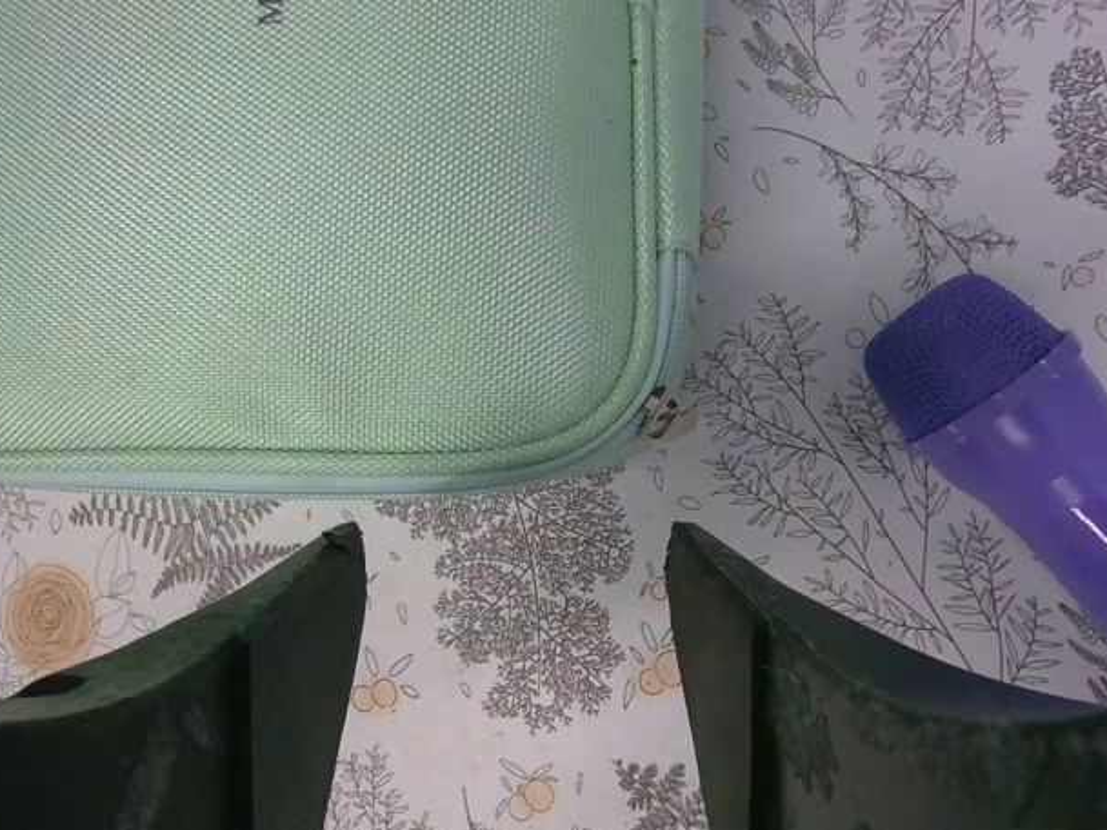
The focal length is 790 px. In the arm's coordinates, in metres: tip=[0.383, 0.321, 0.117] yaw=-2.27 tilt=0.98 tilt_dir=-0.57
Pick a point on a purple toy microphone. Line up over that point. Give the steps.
Purple toy microphone: at (1011, 454)
Going straight down, the gripper lands at: (580, 530)
Gap right in the image ≈ 0.114 m
Gap up in the image ≈ 0.019 m
Image right, in the arm's axes = (cos(yaw), sin(yaw)) = (cos(-2.27), sin(-2.27)) = (-0.644, -0.765)
Image up, in the arm's axes = (-sin(yaw), cos(yaw)) = (0.765, -0.644)
Move = gap right * image right + gap up * image up = 0.114 * (-0.644, -0.765) + 0.019 * (0.765, -0.644) = (-0.059, -0.099) m
Target = tip + move = (0.383, 0.321) + (-0.059, -0.099) = (0.324, 0.222) m
Length of the move = sqrt((-0.059)^2 + (-0.099)^2) = 0.115 m
Lined up before moving (within 0.02 m)? 0.115 >= 0.02, so no
